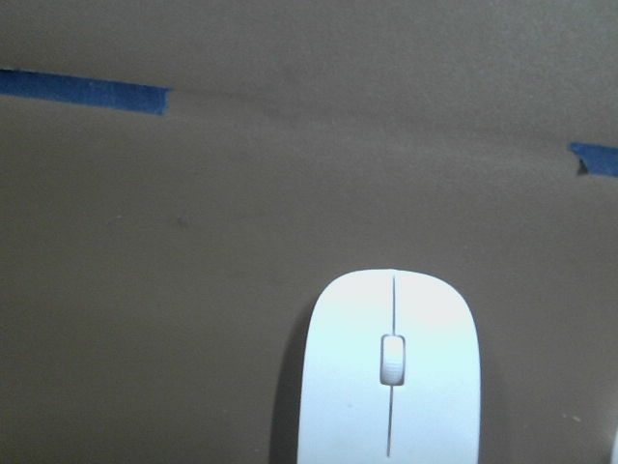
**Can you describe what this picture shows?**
A white computer mouse with a scroll wheel lies on a brownish surface, with a strip of blue tape on the left and another on the right.

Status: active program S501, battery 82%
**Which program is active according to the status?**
The active program is S501.

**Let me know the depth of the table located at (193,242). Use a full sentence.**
Relative to the camera, the table located at (193,242) sits at a depth of 16.6 centimeters.

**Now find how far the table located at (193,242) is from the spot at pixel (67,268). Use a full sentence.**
The table located at (193,242) lies at a distance from the spot at pixel (67,268) of about 5.1 centimeters.

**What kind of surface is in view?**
A plain, dull brown surface

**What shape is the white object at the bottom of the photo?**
It is a long shape with a rounded top end.

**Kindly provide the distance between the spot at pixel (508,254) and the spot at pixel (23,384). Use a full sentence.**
The actual distance between the spot at pixel (508,254) and the spot at pixel (23,384) is close to 19.0 centimeters.

